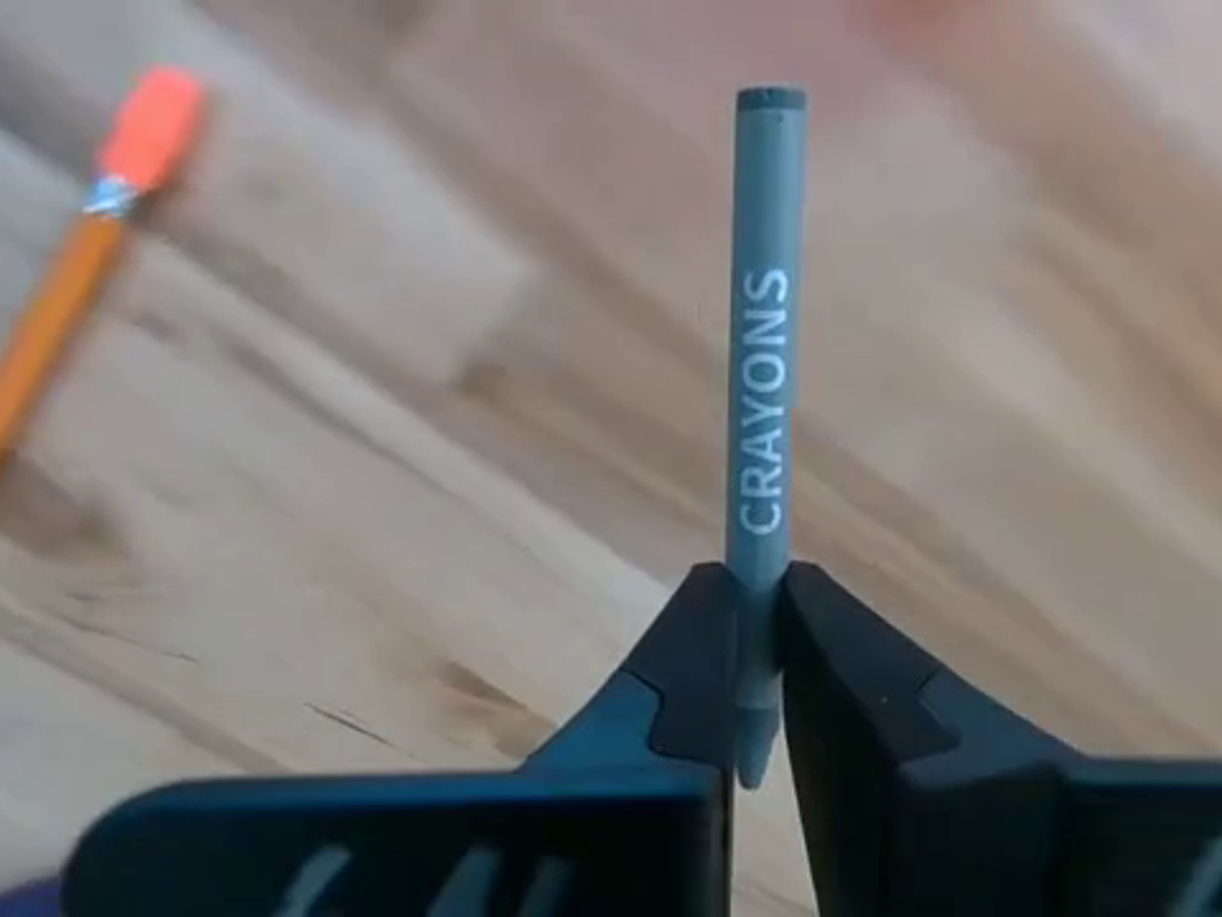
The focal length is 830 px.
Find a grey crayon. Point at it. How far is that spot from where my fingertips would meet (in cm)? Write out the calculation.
Where the fingertips would meet: pixel (766, 604), depth ~ 10.9 cm
Grey crayon: pixel (762, 383), depth ~ 9.1 cm
Ahead = object depth - fingertip depth = 9.1 - 10.9 = -1.8 cm
Right of the fingertips ~ -0.2 cm
Down from the fingertips ~ -2.7 cm
Total distance = sqrt(ahead**2 + right**2 + down**2) = sqrt((-1.8)**2 + (-0.2)**2 + (-2.7)**2) = 3.3 cm
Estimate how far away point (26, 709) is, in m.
0.18
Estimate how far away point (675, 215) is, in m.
0.19
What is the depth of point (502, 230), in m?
0.18
